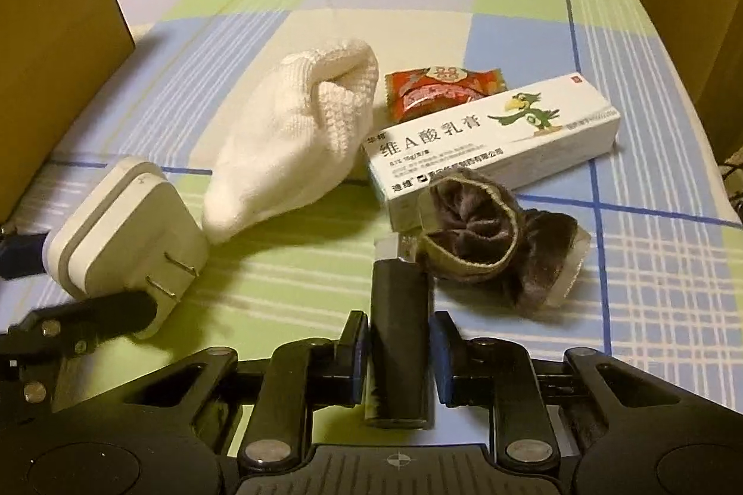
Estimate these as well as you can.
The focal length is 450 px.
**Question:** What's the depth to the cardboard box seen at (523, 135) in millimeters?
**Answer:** 194 mm

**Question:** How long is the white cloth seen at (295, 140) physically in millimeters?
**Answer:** 88 mm

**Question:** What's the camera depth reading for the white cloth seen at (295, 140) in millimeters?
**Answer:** 160 mm

